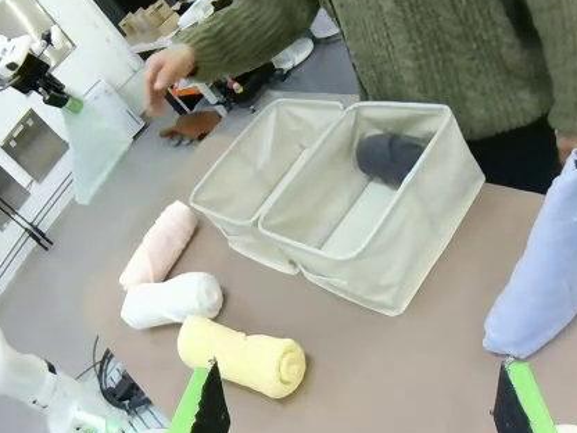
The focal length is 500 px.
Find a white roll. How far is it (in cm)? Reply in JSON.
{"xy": [153, 304], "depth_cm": 87.3}
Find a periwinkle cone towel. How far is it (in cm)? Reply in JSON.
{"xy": [558, 275], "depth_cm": 53.2}
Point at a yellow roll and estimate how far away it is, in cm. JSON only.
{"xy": [268, 365], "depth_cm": 66.9}
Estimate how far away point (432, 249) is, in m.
0.72
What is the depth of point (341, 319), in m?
0.75
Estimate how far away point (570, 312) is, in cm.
57.0
